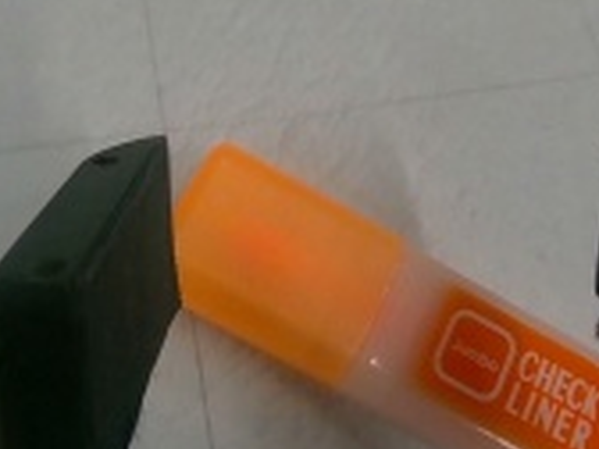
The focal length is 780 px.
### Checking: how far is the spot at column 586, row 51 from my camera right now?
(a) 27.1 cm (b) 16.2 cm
b

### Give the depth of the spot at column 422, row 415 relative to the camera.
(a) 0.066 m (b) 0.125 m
b

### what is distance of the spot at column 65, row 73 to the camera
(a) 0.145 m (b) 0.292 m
a

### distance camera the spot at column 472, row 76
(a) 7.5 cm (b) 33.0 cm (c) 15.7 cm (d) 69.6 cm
c

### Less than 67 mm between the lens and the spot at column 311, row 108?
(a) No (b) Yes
a

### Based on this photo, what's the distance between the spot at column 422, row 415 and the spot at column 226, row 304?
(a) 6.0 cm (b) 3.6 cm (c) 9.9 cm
b

